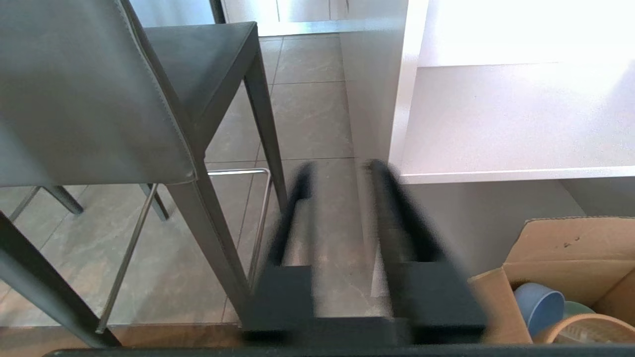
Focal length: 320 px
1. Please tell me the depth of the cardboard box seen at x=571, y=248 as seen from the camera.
21.3 in
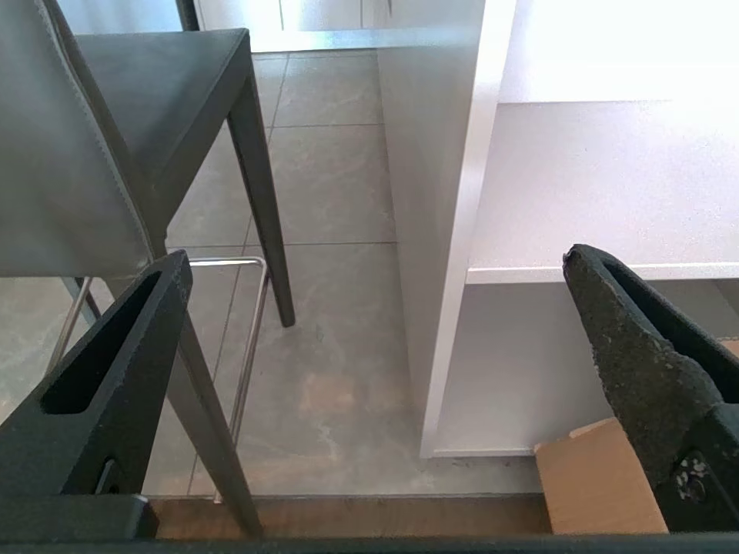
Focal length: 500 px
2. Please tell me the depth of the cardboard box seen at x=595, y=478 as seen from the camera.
22.5 in
